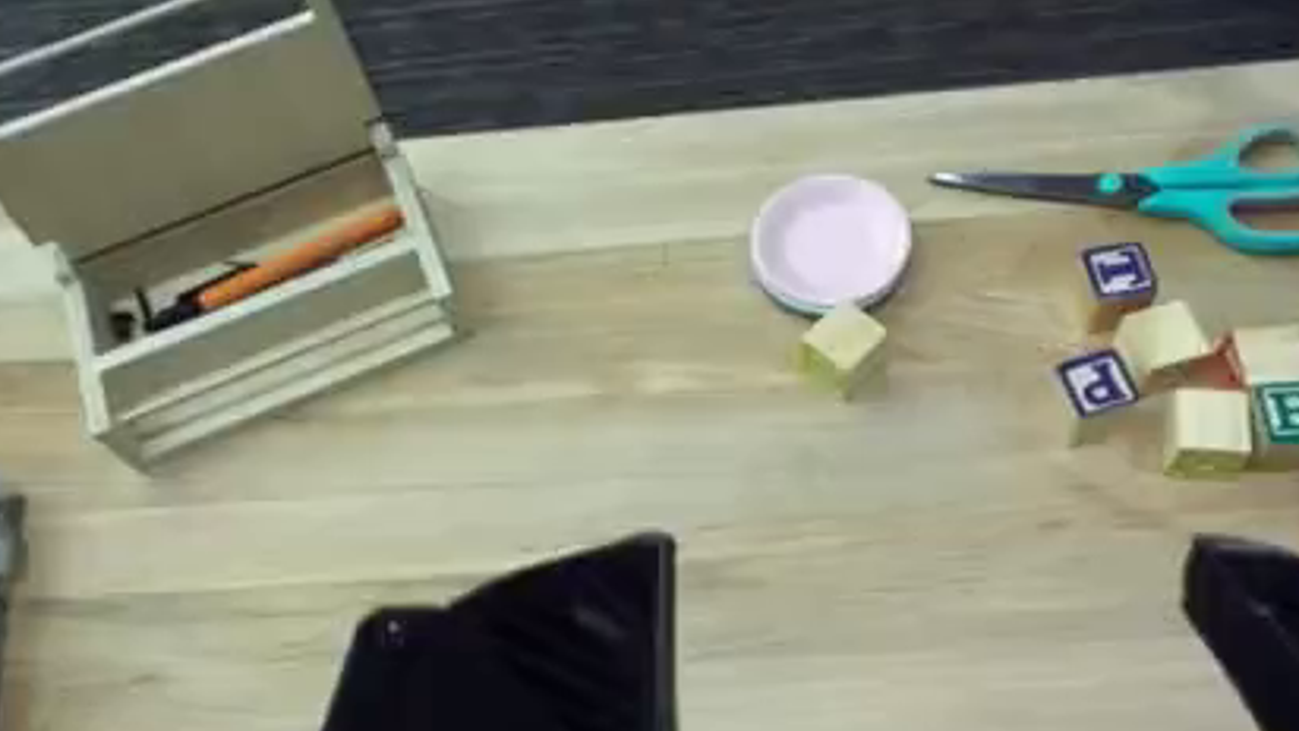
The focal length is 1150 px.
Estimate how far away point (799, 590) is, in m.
0.52
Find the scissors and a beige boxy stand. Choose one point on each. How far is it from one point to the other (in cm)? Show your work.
Scissors: at (1199, 190), depth ≈ 58.2 cm
Beige boxy stand: at (190, 168), depth ≈ 58.7 cm
Gap in the image plane ≈ 51.3 cm
Depth gap = 58.7 - 58.2 = 0.5 cm
Total distance = √(gap in the image plane² + depth gap²) = √(51.3² + 0.5²) = 51.3 cm
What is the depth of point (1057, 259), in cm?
58.7
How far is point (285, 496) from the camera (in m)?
0.58
